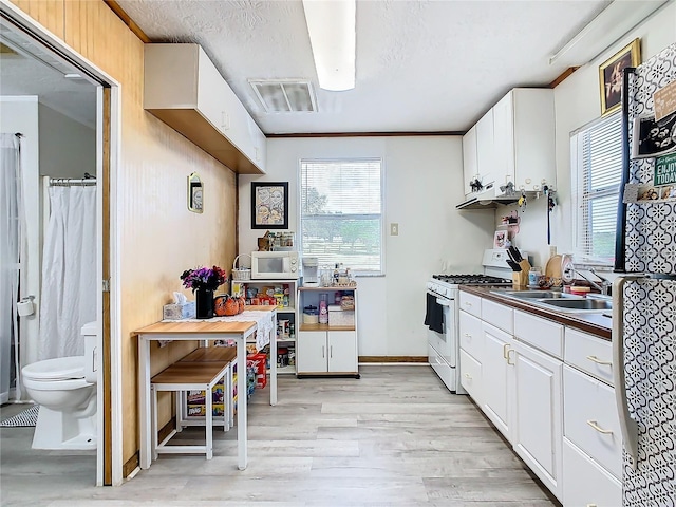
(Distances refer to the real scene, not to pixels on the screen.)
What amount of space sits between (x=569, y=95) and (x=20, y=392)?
470cm

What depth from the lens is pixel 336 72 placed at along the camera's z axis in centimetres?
250

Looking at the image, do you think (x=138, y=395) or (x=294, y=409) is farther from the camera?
(x=294, y=409)

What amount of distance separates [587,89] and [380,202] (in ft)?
6.90

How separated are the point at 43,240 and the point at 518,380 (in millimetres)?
3496

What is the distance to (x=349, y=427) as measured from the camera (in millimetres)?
2711

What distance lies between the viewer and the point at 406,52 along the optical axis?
2.49 meters

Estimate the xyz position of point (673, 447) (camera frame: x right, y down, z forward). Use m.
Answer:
(0.82, 0.47, 0.97)

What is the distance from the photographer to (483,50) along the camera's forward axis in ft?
8.17

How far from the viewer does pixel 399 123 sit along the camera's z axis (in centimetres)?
392

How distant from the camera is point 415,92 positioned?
10.4ft

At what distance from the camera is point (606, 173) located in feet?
8.13

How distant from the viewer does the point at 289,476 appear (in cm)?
212

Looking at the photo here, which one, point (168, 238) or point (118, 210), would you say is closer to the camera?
point (118, 210)

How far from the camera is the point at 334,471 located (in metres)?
2.16

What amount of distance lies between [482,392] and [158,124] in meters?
2.76

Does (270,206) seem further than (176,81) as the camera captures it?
Yes

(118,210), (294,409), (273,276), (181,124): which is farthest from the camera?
(273,276)

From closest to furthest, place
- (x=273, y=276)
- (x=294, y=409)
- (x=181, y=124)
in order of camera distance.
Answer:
(x=181, y=124) < (x=294, y=409) < (x=273, y=276)

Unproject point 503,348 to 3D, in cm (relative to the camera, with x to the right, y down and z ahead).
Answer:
(97, 56, 234)

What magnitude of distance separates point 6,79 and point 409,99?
2.94 m

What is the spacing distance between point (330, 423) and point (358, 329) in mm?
1541

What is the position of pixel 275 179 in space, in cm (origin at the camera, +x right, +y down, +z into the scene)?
(-68, -80, 430)
